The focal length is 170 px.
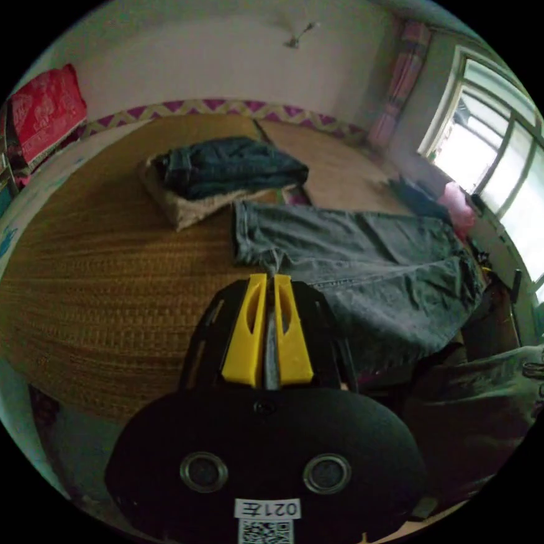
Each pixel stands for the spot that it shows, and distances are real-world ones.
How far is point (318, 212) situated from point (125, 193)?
1.969 ft

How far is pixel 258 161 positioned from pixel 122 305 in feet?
1.638

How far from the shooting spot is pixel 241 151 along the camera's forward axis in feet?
1.647

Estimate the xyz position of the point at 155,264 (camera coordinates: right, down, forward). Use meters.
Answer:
(-0.226, -0.015, 0.298)

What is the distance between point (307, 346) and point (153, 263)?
0.339 meters

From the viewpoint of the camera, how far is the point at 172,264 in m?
0.307

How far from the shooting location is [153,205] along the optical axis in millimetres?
384

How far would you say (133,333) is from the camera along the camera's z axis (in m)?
0.222

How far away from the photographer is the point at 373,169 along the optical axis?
3.667 feet

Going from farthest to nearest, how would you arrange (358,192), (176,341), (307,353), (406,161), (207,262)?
(406,161)
(358,192)
(207,262)
(176,341)
(307,353)

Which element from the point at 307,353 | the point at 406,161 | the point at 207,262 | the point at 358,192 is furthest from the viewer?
the point at 406,161

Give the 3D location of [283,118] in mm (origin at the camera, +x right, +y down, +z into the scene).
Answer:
(128, -1753, 1549)

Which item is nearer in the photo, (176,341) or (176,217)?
(176,341)

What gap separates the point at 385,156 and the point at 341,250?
7.480 ft

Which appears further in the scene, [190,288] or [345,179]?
[345,179]

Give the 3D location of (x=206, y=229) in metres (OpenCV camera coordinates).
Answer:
(-0.147, -0.096, 0.373)

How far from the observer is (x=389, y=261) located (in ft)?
1.395

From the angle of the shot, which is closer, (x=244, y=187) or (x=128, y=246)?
(x=128, y=246)

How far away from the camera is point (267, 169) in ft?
1.497

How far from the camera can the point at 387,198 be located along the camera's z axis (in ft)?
2.675

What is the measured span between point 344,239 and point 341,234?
18 millimetres

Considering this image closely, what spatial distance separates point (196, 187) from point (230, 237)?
151mm

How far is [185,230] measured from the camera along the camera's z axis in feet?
1.175
